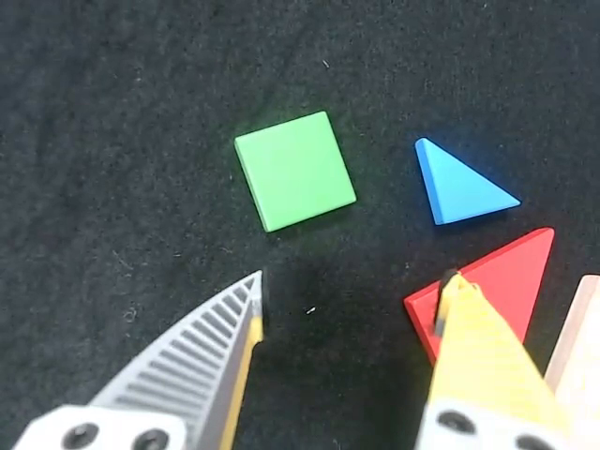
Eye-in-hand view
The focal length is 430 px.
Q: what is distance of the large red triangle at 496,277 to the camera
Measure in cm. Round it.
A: About 16 cm
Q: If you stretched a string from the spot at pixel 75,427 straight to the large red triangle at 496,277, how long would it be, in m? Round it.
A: About 0.15 m
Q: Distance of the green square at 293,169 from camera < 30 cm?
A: Yes
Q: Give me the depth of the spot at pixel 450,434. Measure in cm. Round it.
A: About 7 cm
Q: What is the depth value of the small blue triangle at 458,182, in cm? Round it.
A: About 16 cm
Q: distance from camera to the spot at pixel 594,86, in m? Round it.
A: About 0.19 m
